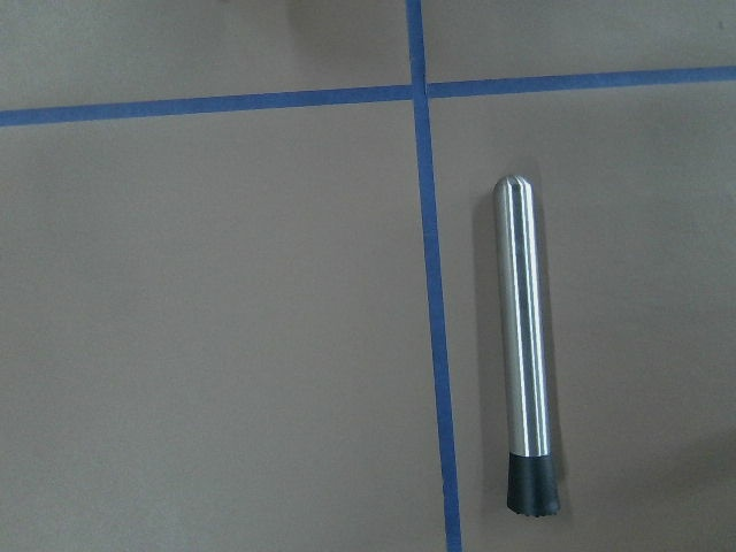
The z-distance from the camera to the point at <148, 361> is 0.341 metres.
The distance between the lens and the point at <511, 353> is 0.338 metres.
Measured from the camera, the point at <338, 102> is 0.346 metres away.
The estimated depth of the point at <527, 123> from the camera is 0.351 metres.
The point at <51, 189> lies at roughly 0.339 metres from the camera.
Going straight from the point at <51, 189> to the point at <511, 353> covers 0.310 metres.
